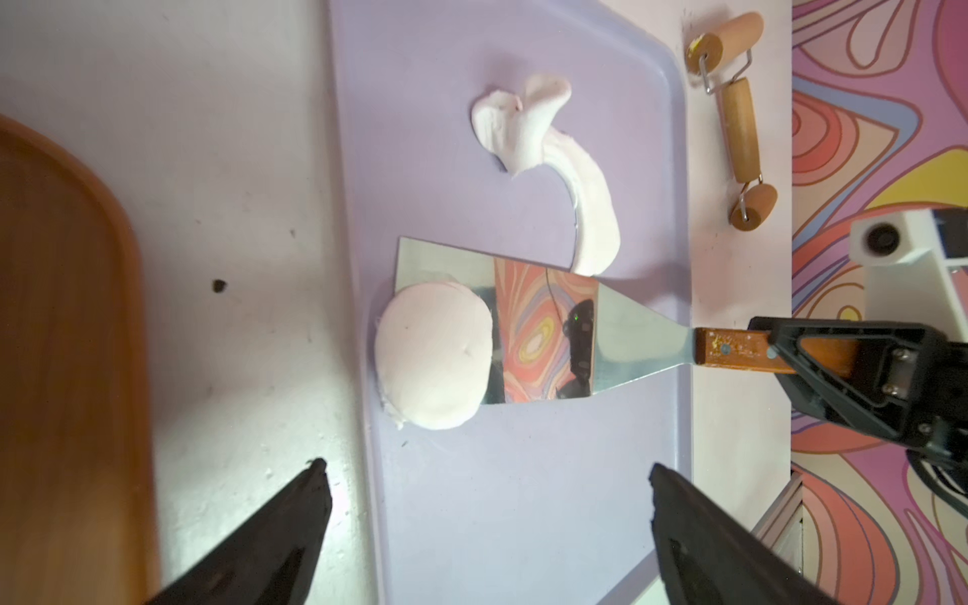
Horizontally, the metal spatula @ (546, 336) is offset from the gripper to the right.
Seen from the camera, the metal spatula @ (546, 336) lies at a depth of 20 cm.
